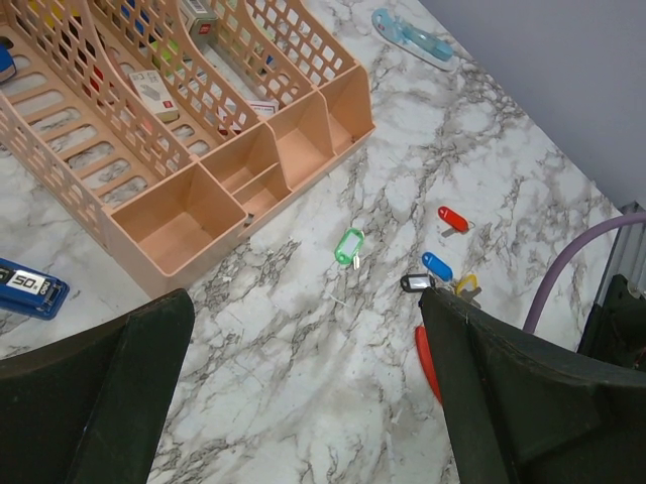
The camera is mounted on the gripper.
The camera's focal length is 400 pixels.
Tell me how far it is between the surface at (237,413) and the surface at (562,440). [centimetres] The distance is about 32.6 cm.
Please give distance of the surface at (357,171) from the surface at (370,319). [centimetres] About 19.1 cm apart.
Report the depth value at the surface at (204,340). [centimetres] Roughly 35.7 cm.
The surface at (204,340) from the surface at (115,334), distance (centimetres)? Somewhere around 27.5 cm.
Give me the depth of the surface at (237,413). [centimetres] About 34.6 cm from the camera.
